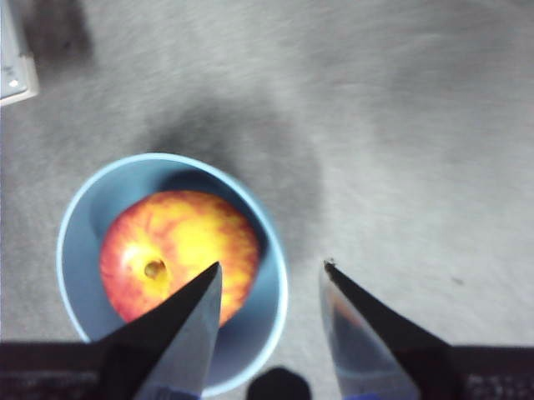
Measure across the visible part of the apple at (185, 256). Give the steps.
Real span ~ 7.7 cm
Edges: (100, 254), (258, 259)
Span in pixels = sqrt((258 - 100)**2 + (259 - 254)**2) = 158 px
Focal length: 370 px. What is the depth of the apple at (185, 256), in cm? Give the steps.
Depth = focal length * real span / span in pixels = 370 * 7.7 / 158 = 18.0 cm
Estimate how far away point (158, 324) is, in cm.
8.6
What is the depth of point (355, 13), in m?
0.20
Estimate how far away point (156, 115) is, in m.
0.23
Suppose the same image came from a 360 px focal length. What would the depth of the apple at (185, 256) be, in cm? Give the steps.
Depth = focal length * real span / span in pixels = 360 * 7.7 / 158 = 17.5 cm
